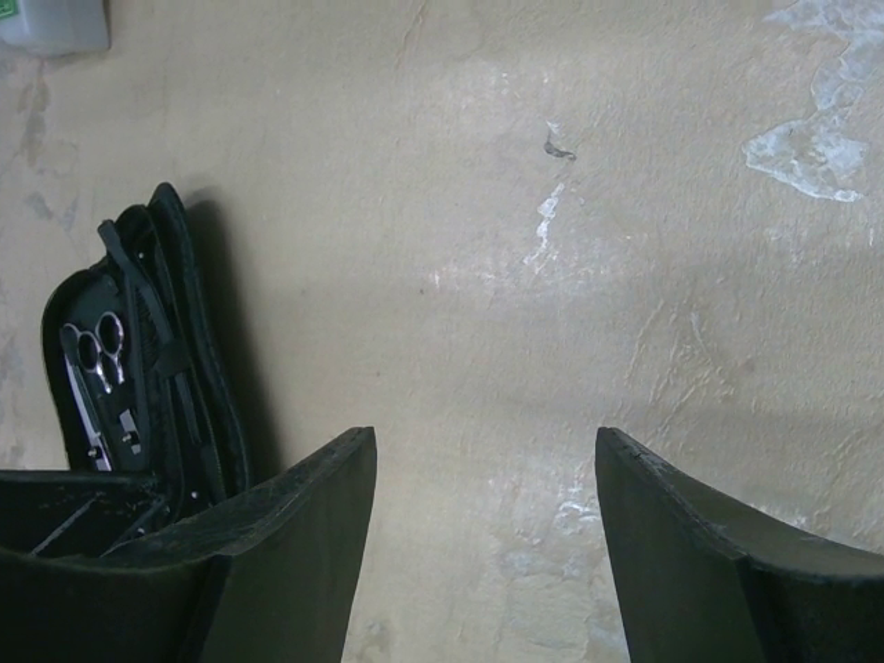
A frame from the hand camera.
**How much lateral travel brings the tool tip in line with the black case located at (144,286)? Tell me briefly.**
6.3 inches to the left, approximately.

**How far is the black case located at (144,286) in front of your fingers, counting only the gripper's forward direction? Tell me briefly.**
Close to 5.0 inches.

